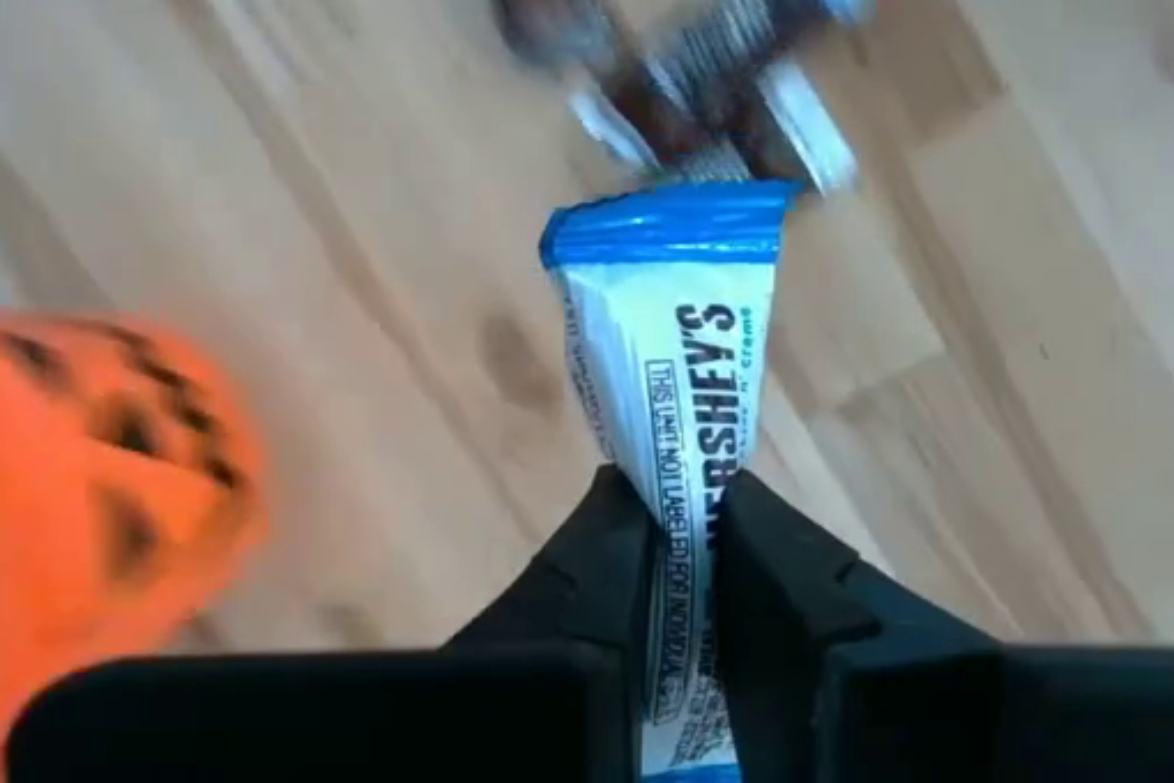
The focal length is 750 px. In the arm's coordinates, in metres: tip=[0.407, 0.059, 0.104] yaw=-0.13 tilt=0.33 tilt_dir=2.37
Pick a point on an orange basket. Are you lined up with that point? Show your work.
Orange basket: pixel (65, 517)
Where the gripper would land: (753, 376)
Gap right in the picture ≈ -0.147 m
Gap up in the picture ≈ -0.025 m
Picture right, in the arm's axes = (cos(yaw), sin(yaw)) = (cos(-0.13), sin(-0.13)) = (0.992, -0.130)
Picture up, in the arm's axes = (-sin(yaw), cos(yaw)) = (0.130, 0.992)
Move = gap right × picture right + gap up × picture up = -0.147 × (0.992, -0.130) + (-0.025) × (0.130, 0.992) = (-0.149, -0.006) m
Goal = tip + move = (0.407, 0.059) + (-0.149, -0.006) = (0.258, 0.053) m
Distance to move = √((-0.149)² + (-0.006)²) = 0.149 m
Lined up (within 0.02 m)? 0.149 ≥ 0.02, so no
